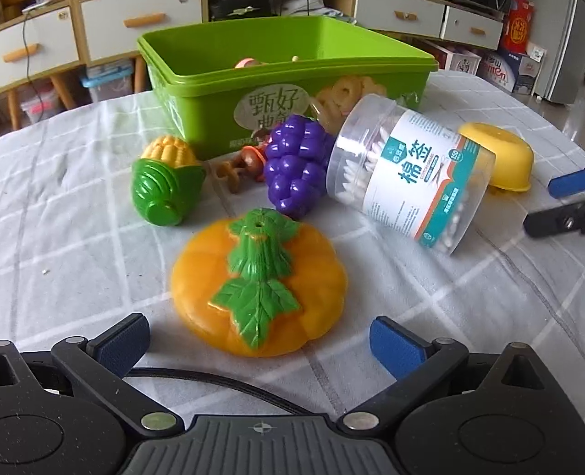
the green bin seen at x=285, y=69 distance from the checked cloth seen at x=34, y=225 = 0.198 metres
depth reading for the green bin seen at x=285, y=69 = 0.210 metres
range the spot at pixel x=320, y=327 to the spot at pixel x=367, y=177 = 0.078 metres
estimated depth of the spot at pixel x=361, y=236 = 0.193 metres
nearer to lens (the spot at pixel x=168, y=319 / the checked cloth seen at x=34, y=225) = the spot at pixel x=168, y=319
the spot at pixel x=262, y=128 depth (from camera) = 0.226 metres
